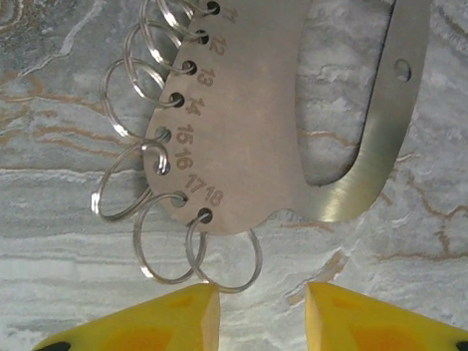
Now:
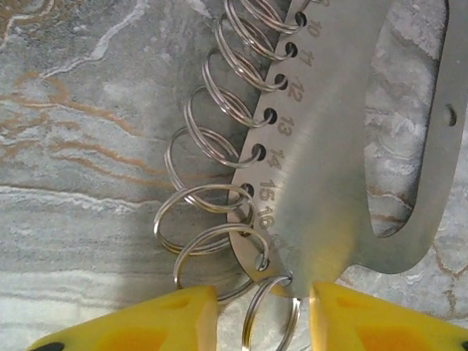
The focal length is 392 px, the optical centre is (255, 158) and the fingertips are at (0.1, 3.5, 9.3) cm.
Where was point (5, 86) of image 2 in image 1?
out of view
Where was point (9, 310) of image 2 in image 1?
[17, 269]
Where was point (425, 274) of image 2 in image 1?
[412, 217]
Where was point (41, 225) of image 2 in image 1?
[35, 198]
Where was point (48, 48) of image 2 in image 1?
[22, 51]
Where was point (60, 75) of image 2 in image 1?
[35, 72]
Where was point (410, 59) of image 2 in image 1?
[373, 13]
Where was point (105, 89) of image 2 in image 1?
[75, 79]
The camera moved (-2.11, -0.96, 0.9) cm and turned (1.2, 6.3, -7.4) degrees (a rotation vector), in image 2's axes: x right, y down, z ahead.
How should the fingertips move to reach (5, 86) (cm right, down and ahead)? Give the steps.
In image 1: out of view, so can't triangulate
Depth ≈ 7.8 cm
Right of the camera = (x - centre x) · depth / focal length = (5 - 255) · 7.8 / 392 = -5.0 cm
Down from the camera = (y - centre y) · depth / focal length = (86 - 158) · 7.8 / 392 = -1.4 cm
From the fingertips = (right, down, depth) - fingertips = (-5.0, -1.4, 7.8) - (0.1, 3.5, 9.3) = (-5.1, -4.9, -1.5) cm
Between the fingers? no
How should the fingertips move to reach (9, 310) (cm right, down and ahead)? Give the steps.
In image 1: (17, 269)
Lens distortion: small
With the camera's turn undone = (17, 269) rotated by (-1.2, -6.3, 7.4) degrees = (-62, 250)
Disparity in x = -62 - 9 = -71 px
Pixels from centre = -62 - 255 = -317 px
Depth = (focal length · move right - pixels from centre · move ahead) / disparity = (392 · (-2.11) - (-317) · 0.9) / (-71) = (-827.12 - (-285.3)) / (-71) = -541.82 / (-71) = 7.6 cm
Right of the camera = (x - centre x) · depth / focal length = (9 - 255) · 7.6 / 392 = -4.8 cm
Down from the camera = (y - centre y) · depth / focal length = (310 - 158) · 7.6 / 392 = 2.9 cm
From the fingertips = (right, down, depth) - fingertips = (-4.8, 2.9, 7.6) - (0.1, 3.5, 9.3) = (-4.9, -0.6, -1.7) cm
Between the fingers? maybe
